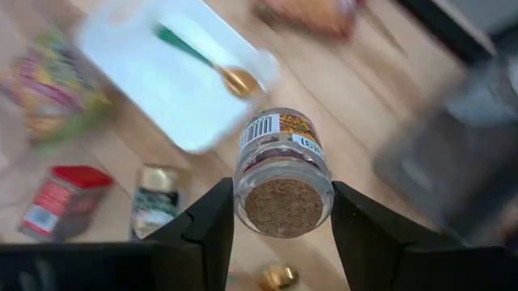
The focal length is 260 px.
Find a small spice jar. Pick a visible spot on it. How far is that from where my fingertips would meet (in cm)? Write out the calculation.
Where the fingertips would meet: pixel (285, 191), depth ~ 10.9 cm
Small spice jar: pixel (74, 188), depth ~ 29.3 cm
Forward = object depth - fingertip depth = 29.3 - 10.9 = 18.4 cm
Right of the fingertips ~ -21.7 cm
Down from the fingertips ~ 2.9 cm
Total distance = sqrt(forward**2 + right**2 + down**2) = sqrt(18.4**2 + (-21.7)**2 + 2.9**2) = 28.6 cm
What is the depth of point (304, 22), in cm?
33.1
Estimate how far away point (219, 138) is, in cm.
35.5
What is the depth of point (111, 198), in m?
0.36
